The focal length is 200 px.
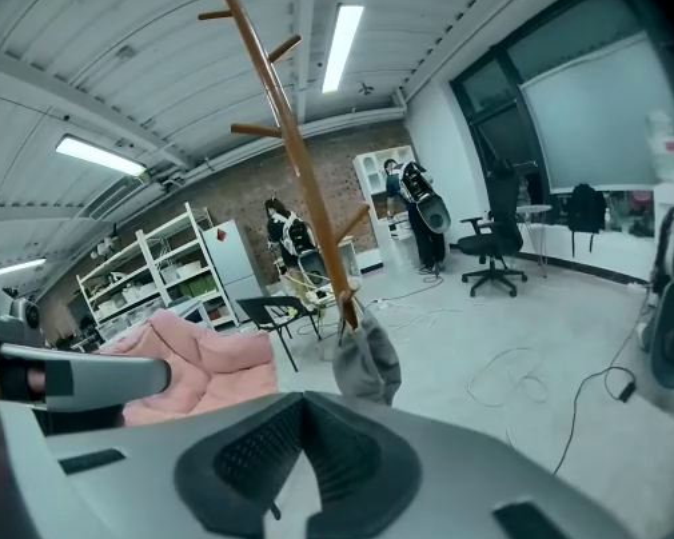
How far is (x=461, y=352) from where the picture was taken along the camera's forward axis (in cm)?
113.5

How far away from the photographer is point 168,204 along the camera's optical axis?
8.839 ft

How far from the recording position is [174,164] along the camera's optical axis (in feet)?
7.52

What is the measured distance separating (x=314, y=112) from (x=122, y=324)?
471.4 centimetres

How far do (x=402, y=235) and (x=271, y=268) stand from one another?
2040 millimetres

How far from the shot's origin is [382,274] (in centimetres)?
304.6

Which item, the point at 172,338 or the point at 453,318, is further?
the point at 453,318

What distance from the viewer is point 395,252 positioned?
9.405ft

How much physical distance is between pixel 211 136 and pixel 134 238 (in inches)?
92.39

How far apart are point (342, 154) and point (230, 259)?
2420 millimetres

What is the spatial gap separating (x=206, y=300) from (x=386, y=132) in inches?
160.95

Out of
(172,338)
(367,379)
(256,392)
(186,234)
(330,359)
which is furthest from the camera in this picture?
(186,234)

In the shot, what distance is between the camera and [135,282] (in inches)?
93.77

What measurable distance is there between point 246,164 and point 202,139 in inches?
31.12

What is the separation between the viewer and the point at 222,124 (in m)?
2.18

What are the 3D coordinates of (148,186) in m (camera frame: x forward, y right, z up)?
(2.134, -2.689, 1.339)

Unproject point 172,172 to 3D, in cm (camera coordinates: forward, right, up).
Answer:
(230.8, -237.0, 154.0)

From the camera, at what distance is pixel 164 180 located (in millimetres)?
2287

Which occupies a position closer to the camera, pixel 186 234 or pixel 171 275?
pixel 171 275

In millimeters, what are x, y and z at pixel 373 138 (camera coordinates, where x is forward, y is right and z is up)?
(3194, 658, 2227)

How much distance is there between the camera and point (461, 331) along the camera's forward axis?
1326 mm

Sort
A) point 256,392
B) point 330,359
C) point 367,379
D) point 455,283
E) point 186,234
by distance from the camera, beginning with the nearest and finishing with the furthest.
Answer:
point 367,379, point 256,392, point 330,359, point 455,283, point 186,234
